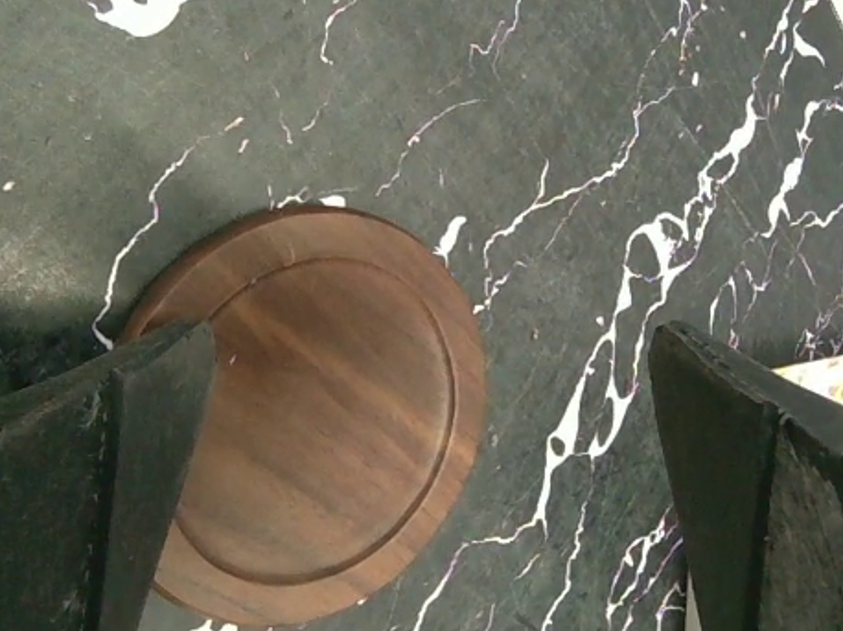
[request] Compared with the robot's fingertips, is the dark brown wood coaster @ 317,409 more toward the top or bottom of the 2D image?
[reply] bottom
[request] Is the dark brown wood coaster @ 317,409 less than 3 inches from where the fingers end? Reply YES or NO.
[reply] YES
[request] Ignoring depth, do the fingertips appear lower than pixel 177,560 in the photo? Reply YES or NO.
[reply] NO
